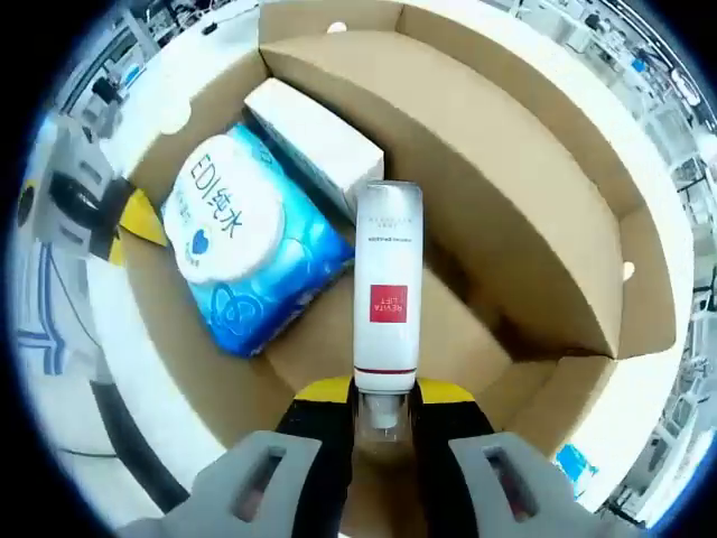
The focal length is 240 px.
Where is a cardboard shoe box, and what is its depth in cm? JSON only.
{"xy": [539, 212], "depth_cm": 7.7}
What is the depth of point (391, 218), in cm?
9.5
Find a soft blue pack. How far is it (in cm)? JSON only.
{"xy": [258, 251], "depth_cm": 10.2}
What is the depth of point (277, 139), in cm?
13.5
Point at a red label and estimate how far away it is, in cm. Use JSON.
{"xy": [389, 299], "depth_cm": 9.5}
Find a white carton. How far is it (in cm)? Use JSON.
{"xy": [340, 159], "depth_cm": 10.3}
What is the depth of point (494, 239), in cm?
9.8
